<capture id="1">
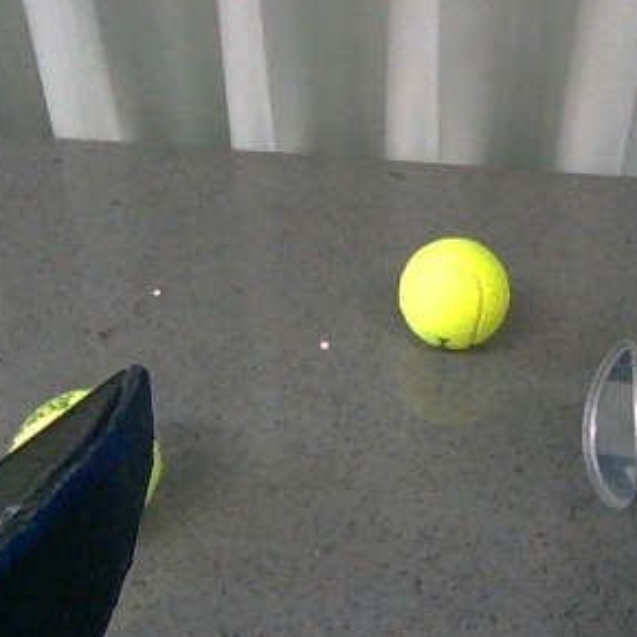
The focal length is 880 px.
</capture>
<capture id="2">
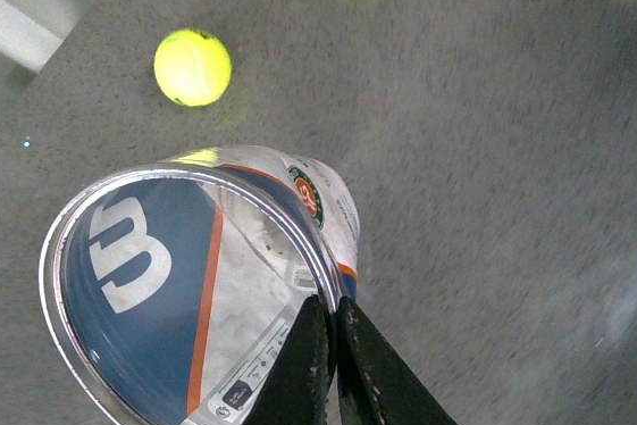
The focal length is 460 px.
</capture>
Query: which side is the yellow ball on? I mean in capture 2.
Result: left
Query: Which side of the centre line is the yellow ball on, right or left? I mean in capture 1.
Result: right
